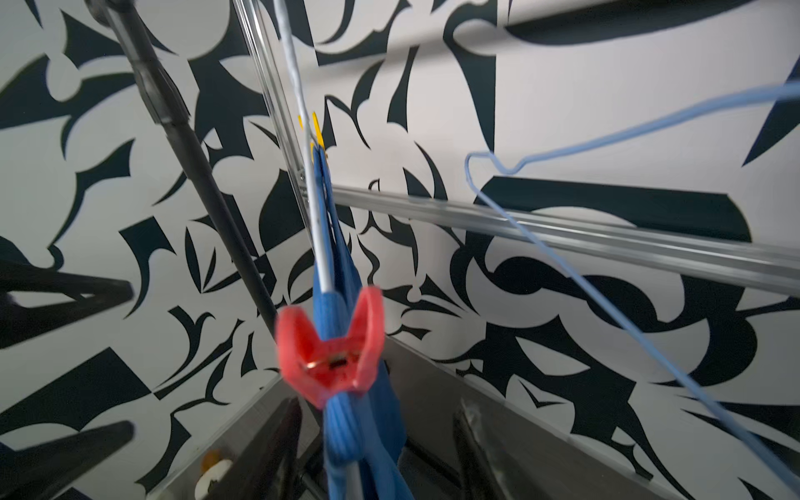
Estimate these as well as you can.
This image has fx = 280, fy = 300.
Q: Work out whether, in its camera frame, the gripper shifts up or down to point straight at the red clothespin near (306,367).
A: Up
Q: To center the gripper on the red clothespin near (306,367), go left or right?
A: Left
